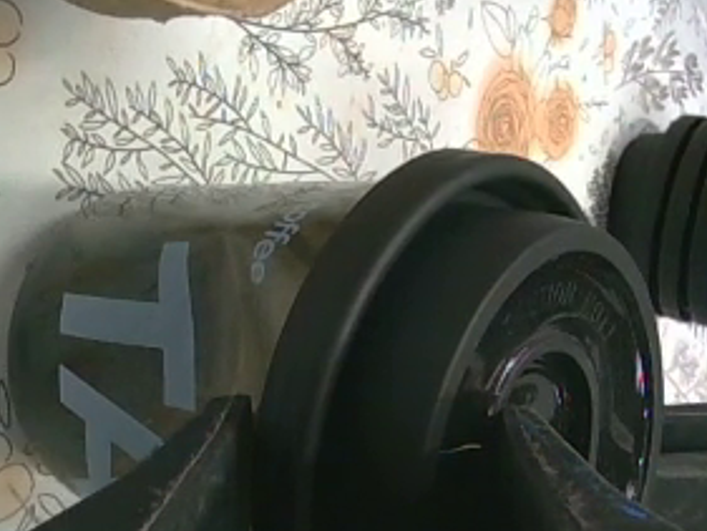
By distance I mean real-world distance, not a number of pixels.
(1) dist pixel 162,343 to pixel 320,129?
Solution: 11.2 cm
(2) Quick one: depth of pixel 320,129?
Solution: 26.3 cm
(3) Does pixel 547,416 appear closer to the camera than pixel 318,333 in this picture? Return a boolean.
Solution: False
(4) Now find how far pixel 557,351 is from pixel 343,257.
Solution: 3.9 cm
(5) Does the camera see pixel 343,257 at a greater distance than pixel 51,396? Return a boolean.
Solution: False
